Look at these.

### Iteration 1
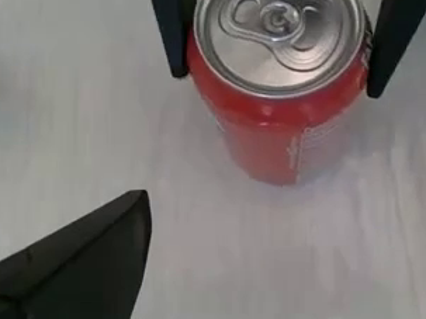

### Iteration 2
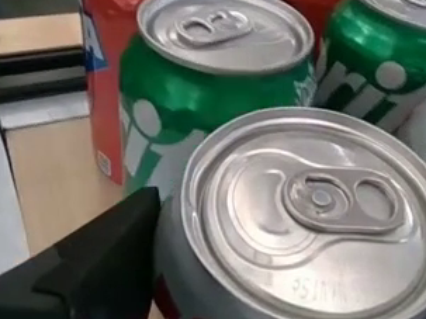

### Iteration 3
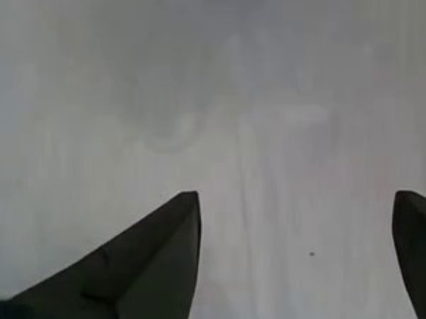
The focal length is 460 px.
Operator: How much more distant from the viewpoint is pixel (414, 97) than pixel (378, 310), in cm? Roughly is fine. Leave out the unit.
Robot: 3
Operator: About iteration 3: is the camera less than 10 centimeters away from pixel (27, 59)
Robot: no
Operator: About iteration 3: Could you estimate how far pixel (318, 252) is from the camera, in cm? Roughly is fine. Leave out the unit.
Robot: 21
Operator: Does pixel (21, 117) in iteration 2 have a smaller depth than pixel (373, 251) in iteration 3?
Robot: no
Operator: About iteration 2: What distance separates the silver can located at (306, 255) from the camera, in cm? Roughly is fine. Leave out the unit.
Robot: 8
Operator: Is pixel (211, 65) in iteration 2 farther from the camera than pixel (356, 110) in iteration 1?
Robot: no
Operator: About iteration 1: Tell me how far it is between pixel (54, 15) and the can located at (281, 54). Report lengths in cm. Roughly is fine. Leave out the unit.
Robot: 21
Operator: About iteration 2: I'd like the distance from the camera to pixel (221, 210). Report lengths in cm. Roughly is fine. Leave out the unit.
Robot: 9
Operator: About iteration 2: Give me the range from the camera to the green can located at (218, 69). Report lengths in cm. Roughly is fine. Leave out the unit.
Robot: 12
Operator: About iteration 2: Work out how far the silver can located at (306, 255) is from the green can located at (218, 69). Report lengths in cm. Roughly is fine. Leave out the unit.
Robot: 6
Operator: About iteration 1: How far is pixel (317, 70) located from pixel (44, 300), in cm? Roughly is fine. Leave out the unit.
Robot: 10
